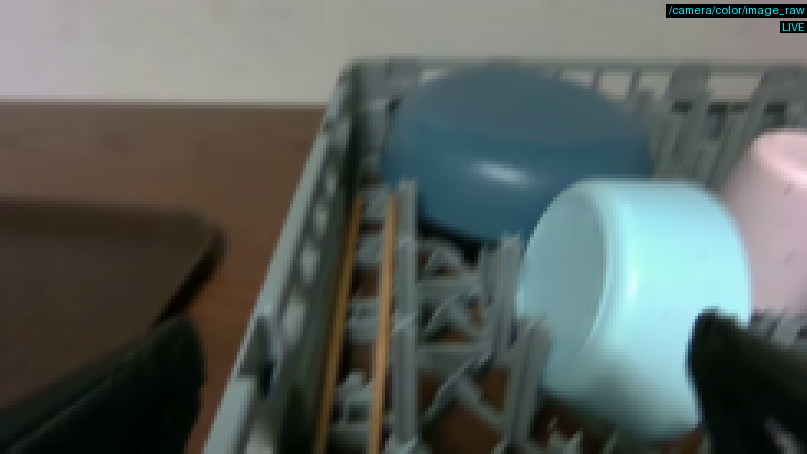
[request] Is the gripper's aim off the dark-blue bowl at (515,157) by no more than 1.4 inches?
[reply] no
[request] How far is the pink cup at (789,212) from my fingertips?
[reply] 9.2 inches
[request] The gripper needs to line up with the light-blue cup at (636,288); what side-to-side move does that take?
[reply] right 2.9 inches
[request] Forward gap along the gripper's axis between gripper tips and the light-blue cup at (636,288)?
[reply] 3.0 inches
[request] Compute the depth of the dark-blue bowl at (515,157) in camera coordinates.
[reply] 11.7 inches
